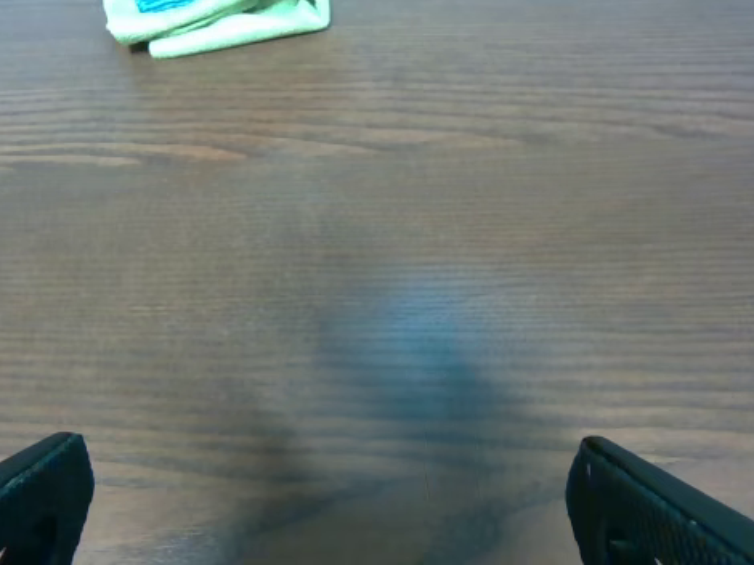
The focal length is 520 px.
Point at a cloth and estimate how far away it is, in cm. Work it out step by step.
Pixel: (194, 20)
Opposite edges: (108, 22), (329, 22)
Apparent span = 329 - 108 = 221 px
Physical span ≈ 15.1 cm
Distance from the camera = focal length · physical span / apparent span = 520 · 15.1 / 221 = 35.5 cm
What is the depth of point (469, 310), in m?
0.240
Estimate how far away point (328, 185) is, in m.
0.289
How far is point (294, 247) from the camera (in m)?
0.263
